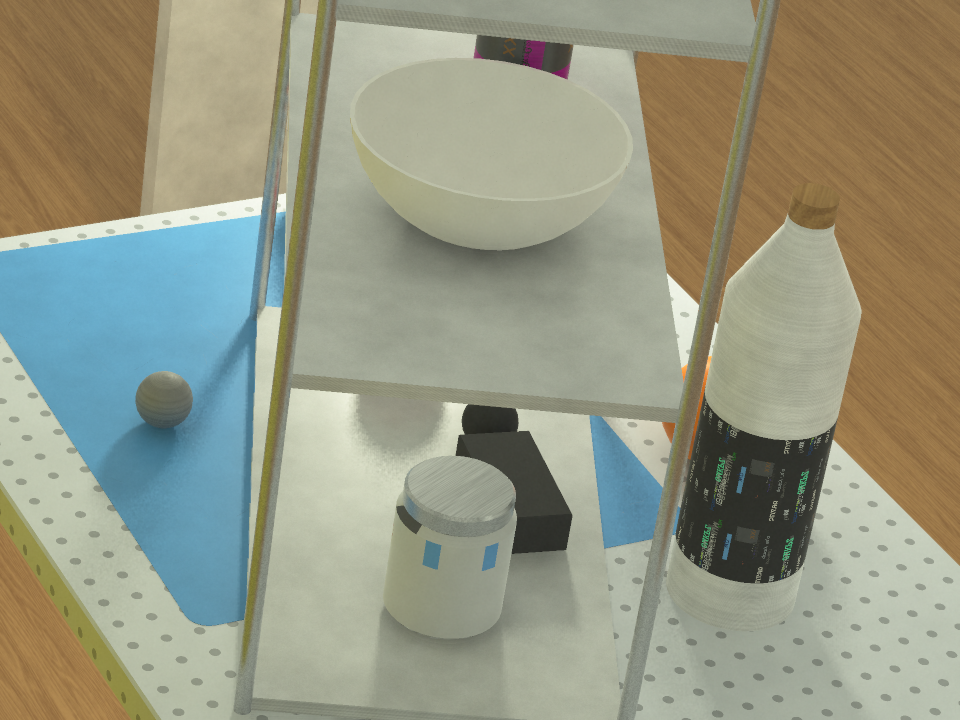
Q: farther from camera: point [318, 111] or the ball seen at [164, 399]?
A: the ball seen at [164, 399]
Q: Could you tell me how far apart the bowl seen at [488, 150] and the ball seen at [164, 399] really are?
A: 1.0 feet
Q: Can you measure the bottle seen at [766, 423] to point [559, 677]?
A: 0.7 feet
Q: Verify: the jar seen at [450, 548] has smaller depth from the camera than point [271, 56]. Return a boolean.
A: true
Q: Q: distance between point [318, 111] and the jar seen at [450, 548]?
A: 1.2 feet
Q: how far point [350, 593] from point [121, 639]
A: 0.5 feet
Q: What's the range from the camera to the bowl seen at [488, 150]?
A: 7.2 feet
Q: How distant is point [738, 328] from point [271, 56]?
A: 6.1 feet
